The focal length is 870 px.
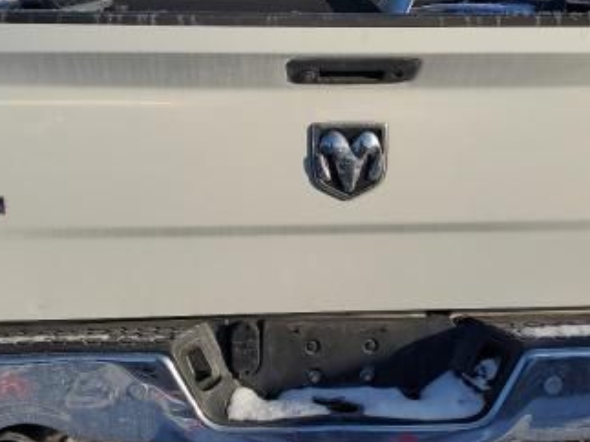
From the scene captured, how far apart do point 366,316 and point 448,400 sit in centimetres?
33

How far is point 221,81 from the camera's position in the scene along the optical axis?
2.20 m

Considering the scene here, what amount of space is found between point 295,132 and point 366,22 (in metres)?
0.34

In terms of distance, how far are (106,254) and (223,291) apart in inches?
12.7

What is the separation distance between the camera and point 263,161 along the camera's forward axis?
2242 millimetres

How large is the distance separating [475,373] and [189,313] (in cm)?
83

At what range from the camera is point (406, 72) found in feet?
7.36

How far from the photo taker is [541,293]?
242cm

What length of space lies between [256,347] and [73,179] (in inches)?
26.6

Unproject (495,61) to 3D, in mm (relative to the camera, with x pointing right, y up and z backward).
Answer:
(524, 417, -2227)

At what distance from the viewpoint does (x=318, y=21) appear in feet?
7.24

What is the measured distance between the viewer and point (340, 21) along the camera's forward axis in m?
2.22

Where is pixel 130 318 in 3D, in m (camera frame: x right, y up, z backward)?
(-0.44, -0.26, -2.36)

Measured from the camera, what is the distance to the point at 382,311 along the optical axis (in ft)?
7.91

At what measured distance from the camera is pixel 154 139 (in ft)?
7.25

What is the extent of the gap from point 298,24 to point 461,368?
1066mm

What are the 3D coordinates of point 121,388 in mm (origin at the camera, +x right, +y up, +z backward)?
(-448, -431, -2275)

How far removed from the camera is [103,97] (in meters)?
2.19
